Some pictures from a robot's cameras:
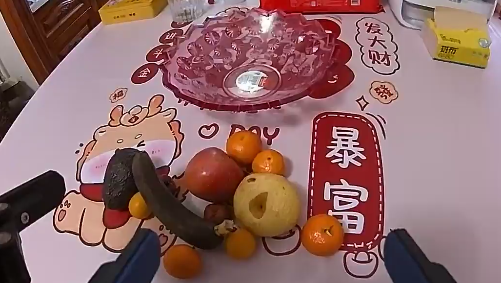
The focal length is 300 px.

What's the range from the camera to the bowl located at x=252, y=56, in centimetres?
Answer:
52.9 centimeters
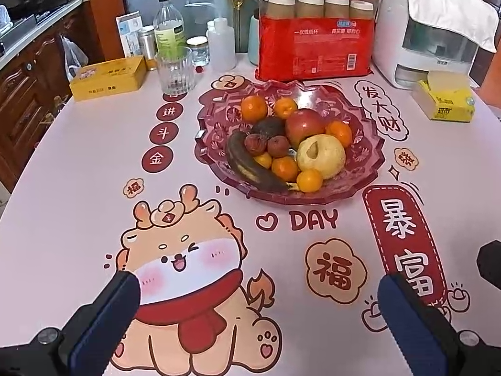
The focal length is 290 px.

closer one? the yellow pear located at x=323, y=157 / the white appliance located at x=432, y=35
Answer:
the yellow pear
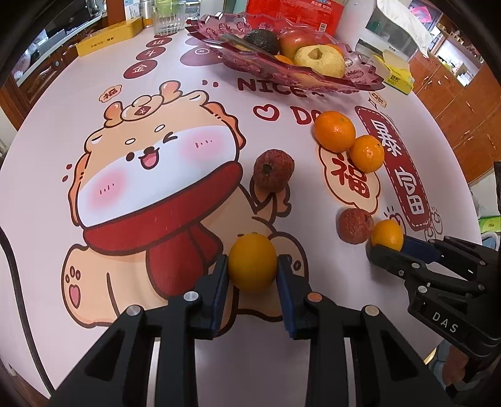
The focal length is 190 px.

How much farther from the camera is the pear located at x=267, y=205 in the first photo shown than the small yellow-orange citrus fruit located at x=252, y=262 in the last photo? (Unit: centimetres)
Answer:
19.1 centimeters
